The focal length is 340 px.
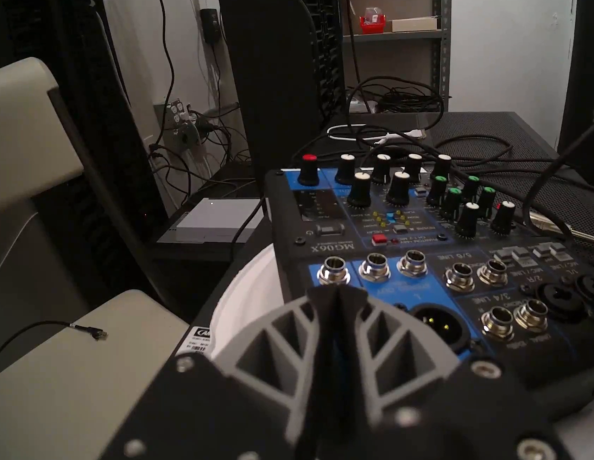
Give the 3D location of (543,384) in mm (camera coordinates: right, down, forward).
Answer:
(76, 50, 93)

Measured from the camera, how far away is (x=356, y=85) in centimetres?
170.9

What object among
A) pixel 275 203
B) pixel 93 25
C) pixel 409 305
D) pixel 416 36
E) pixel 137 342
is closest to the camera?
pixel 409 305

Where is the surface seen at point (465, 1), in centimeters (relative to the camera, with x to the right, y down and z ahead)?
(77.2, -107.0, 137.3)

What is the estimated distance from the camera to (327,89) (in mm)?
624

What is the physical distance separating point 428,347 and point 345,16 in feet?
5.257

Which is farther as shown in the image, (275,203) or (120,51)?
(120,51)

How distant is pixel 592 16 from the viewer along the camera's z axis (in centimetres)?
105.7

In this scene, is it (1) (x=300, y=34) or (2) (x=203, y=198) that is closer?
(1) (x=300, y=34)

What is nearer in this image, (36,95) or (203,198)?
(36,95)

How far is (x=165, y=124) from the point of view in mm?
1378

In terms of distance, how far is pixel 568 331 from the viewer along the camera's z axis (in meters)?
0.103

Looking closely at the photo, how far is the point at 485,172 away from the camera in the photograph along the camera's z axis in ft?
1.140

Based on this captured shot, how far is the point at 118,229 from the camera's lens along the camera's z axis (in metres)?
0.562

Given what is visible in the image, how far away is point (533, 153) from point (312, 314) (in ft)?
1.380

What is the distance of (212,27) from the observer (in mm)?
1684

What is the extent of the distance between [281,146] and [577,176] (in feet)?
1.452

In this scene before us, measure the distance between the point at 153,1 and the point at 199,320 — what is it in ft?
5.028

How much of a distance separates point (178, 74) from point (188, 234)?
889mm

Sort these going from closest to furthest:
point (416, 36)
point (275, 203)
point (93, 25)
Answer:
point (275, 203), point (93, 25), point (416, 36)

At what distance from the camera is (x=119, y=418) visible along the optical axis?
16.85 inches

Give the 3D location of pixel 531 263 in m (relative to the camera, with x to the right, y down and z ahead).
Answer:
(0.102, 0.016, 0.136)
